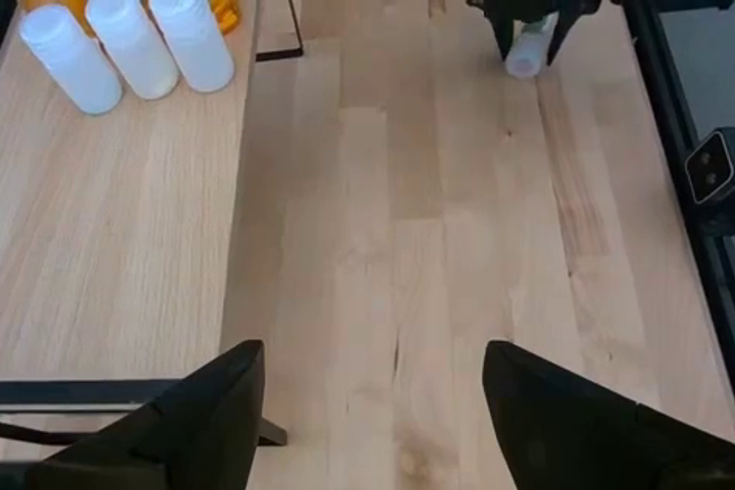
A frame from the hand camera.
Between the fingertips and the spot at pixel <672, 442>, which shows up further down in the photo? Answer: The spot at pixel <672, 442>.
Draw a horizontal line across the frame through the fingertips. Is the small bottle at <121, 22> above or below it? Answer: Above.
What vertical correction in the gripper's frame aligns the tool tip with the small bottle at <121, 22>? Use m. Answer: 0.10 m up.
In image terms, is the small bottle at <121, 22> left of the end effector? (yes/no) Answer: Yes.
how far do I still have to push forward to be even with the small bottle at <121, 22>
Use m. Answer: 0.22 m forward.
